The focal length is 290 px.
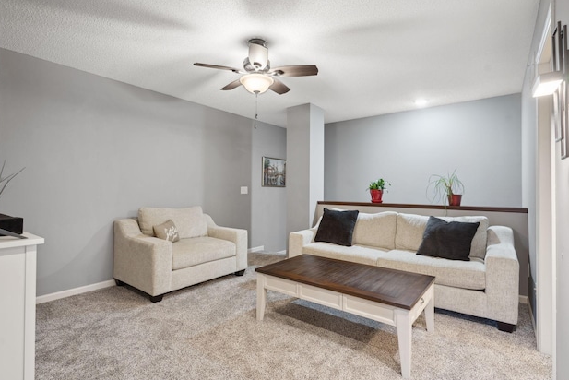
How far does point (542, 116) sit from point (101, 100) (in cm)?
414

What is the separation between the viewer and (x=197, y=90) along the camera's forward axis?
3.81 m

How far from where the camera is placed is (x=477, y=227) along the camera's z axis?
289 cm

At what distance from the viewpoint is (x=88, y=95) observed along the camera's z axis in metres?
3.23

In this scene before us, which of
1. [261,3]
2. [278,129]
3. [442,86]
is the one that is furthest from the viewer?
[278,129]

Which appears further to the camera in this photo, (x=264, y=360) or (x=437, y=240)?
(x=437, y=240)

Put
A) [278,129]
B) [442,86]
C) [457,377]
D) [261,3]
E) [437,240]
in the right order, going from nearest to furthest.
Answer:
[457,377], [261,3], [437,240], [442,86], [278,129]

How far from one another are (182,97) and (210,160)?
1001 millimetres

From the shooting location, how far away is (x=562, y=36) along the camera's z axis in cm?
125

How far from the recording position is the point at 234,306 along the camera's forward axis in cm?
278

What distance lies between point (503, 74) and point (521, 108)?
2.67ft

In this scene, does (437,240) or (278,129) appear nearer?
(437,240)

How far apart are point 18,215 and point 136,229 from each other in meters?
1.04

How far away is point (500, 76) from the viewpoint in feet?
10.8

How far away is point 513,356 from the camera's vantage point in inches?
77.4

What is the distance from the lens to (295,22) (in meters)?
2.28

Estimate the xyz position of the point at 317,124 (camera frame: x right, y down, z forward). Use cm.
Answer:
(52, -101, 454)

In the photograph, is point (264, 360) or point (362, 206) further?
point (362, 206)

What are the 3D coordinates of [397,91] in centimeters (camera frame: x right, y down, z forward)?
(148, -128, 382)

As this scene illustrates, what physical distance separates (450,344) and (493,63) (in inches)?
107

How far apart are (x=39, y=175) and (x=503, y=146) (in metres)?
5.55

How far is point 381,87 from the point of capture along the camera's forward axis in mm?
3663

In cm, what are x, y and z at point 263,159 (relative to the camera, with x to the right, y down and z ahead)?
(-40, -57, 542)
